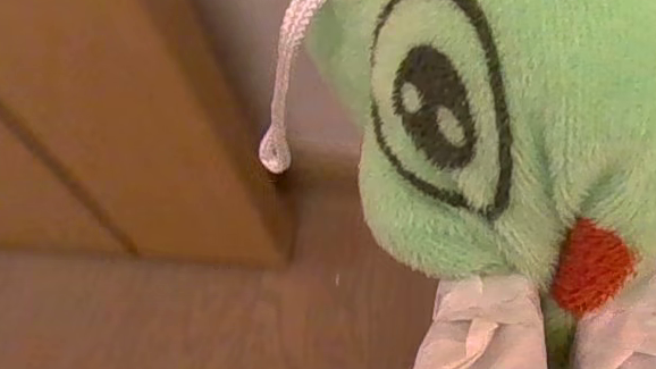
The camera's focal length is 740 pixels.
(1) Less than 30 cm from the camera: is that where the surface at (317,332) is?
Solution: no
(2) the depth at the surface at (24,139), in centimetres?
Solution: That's 61.8 cm.
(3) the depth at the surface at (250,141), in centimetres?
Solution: Its depth is about 63.0 cm.
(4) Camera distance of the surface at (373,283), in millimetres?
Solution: About 751 mm from the camera.
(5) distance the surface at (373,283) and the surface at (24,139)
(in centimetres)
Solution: About 33.2 cm, straight-line.
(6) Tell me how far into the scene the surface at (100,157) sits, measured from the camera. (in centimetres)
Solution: The depth is 62.3 cm.
